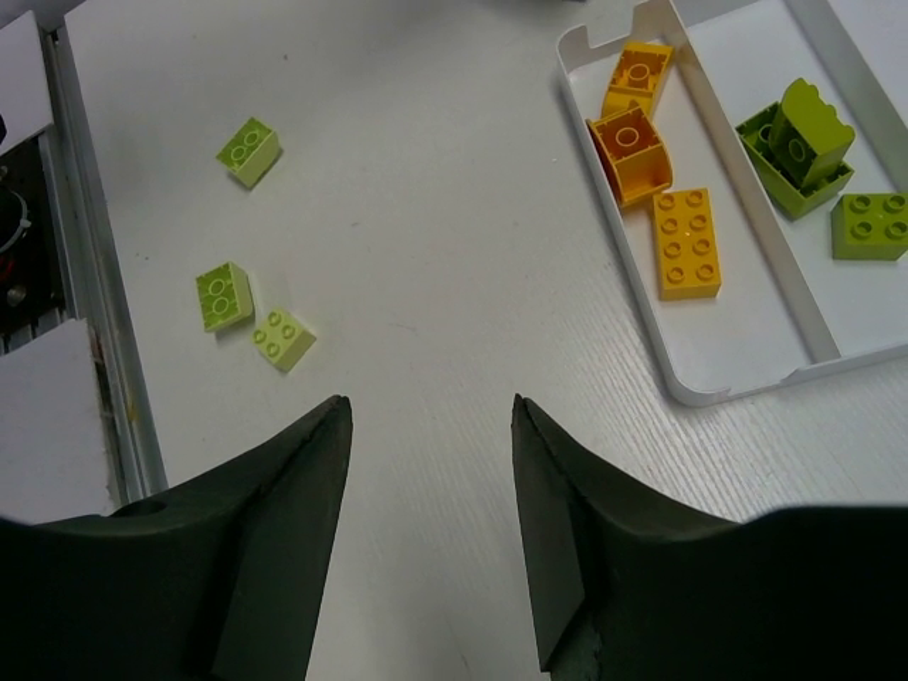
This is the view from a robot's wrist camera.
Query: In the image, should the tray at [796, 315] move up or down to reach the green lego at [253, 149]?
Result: up
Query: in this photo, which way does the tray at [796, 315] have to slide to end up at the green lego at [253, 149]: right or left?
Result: left
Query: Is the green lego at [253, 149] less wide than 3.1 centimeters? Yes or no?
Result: No
